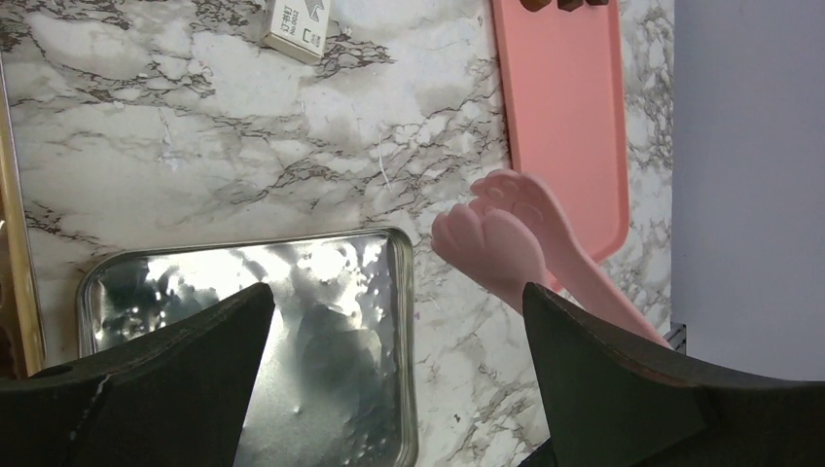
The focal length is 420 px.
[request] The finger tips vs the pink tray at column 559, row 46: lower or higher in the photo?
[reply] lower
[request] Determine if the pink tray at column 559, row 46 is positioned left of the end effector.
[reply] no
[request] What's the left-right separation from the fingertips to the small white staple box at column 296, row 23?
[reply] 55 mm left
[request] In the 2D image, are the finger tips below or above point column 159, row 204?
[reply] below
